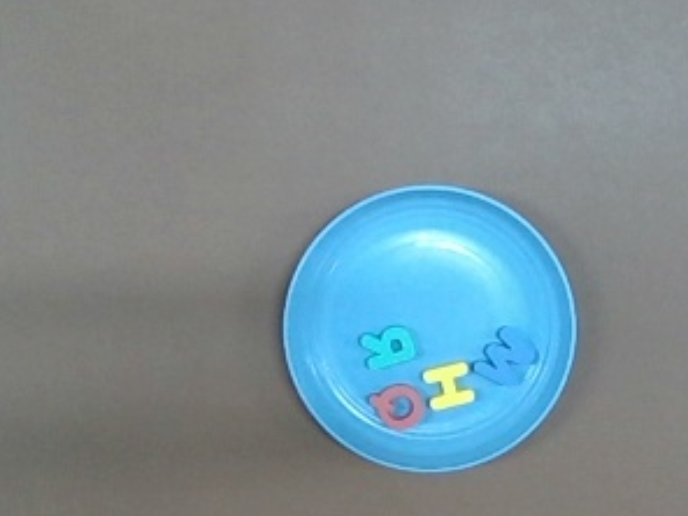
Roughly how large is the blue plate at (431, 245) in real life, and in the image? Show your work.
Actual span ≈ 20.0 cm
Opposite edges: (282, 330), (577, 330)
Span in pixels = 577 - 282 = 295 px
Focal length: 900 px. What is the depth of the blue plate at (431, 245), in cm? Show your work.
Distance = focal length * actual span / span in pixels = 900 * 20.0 / 295 = 61.0 cm
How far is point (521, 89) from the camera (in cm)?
60.0
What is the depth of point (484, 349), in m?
0.627
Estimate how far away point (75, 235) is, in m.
0.622
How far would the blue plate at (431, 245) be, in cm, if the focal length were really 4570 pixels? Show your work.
Distance = focal length * actual span / span in pixels = 4570 * 20.0 / 295 = 309.8 cm
